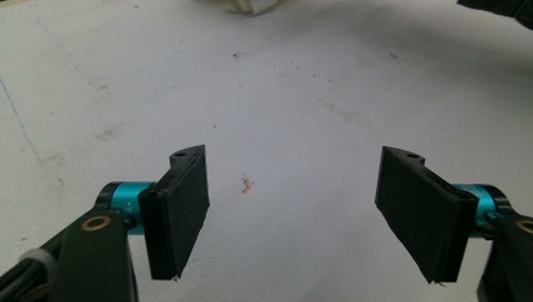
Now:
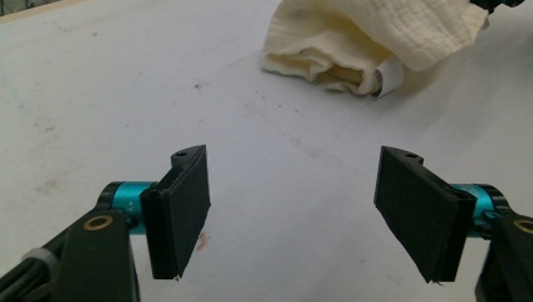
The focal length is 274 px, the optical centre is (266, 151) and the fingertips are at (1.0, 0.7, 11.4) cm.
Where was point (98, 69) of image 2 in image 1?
[141, 38]
